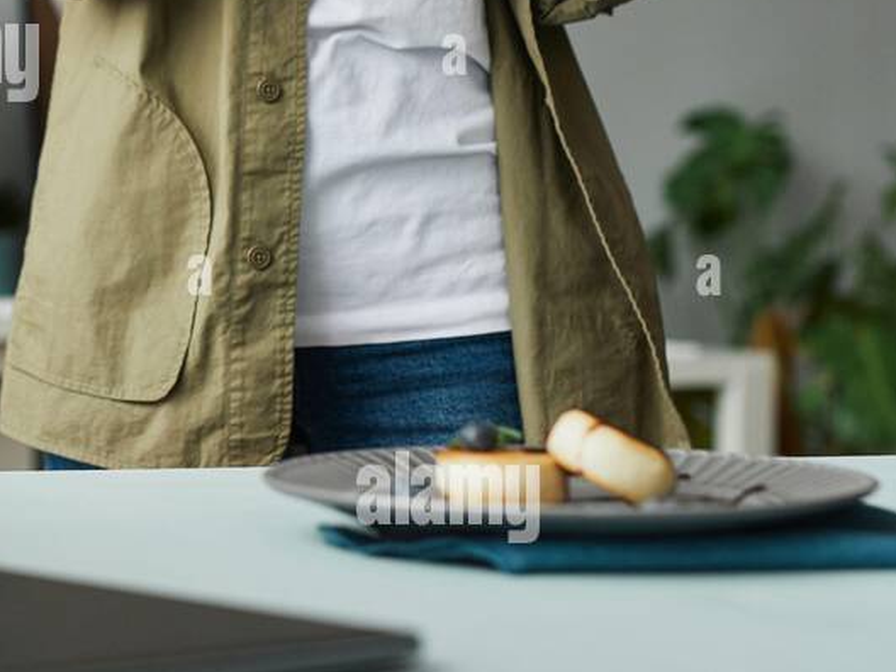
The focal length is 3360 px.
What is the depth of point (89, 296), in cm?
206.0
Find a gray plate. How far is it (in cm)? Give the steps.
Position in the image: (588, 504)
Opposite edges: (270, 482), (871, 491)
Apparent size = sqrt((871 - 270)**2 + (491 - 482)**2) = 601 px
Actual size ~ 26.4 cm
Depth = focal length * actual size / apparent size = 3360 * 26.4 / 601 = 147.6 cm
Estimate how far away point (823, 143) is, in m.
4.533
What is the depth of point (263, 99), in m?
2.021
